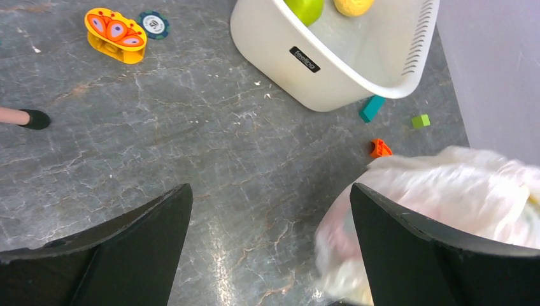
Q: Which side border of the image, right or left, has more space between it and the orange toy at [117, 36]?
A: right
Q: Would panning the wrist camera slightly right bring the orange toy at [117, 36] nearer the image centre?
A: no
